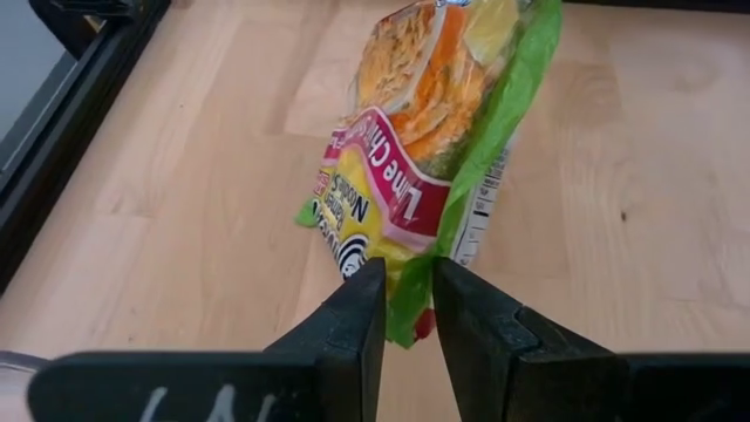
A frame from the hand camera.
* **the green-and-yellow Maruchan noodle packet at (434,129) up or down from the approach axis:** up
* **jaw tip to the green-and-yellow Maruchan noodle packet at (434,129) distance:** 43 millimeters
